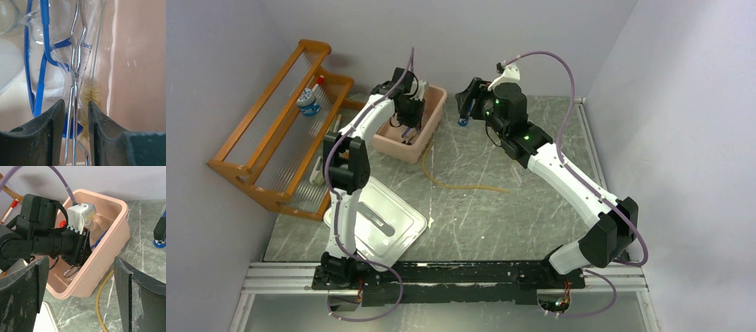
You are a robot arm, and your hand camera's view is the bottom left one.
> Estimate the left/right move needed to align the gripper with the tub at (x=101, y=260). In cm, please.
4.3 cm to the right.
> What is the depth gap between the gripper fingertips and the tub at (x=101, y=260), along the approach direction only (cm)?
Around 15.8 cm.
